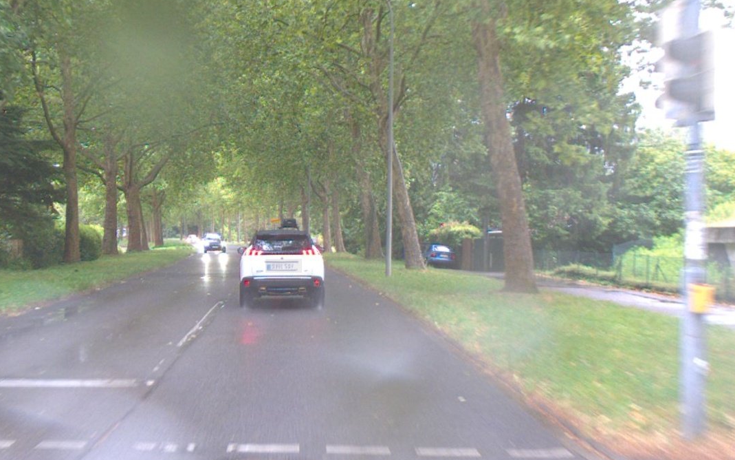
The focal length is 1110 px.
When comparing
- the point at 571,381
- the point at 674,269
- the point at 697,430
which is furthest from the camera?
the point at 674,269

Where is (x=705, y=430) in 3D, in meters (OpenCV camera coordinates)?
(2.43, 1.37, 8.06)

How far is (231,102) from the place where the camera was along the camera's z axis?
64694 millimetres

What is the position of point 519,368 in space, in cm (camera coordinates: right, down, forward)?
(163, 142, 1199)

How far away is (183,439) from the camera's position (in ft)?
27.2

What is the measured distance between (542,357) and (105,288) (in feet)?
61.5

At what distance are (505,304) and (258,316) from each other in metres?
5.18

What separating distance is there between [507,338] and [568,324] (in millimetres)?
2223

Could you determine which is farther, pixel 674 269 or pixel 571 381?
pixel 674 269

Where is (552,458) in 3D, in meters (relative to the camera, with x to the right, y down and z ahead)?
(1.29, 1.52, 7.78)

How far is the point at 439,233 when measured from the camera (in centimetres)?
6943

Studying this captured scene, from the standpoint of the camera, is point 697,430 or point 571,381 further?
point 571,381

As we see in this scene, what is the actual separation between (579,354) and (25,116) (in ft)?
158

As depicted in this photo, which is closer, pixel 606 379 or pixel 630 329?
pixel 606 379

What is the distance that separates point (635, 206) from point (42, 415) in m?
45.3

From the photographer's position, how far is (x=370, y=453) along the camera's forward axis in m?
7.95

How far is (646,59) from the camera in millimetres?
24038

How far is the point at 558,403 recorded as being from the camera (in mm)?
9930

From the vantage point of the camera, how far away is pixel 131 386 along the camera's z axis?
10.7 m

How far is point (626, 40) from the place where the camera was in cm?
2446

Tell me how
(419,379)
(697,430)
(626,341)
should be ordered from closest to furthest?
(697,430) < (419,379) < (626,341)

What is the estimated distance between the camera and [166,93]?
2112 inches

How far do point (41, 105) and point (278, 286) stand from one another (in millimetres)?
37357
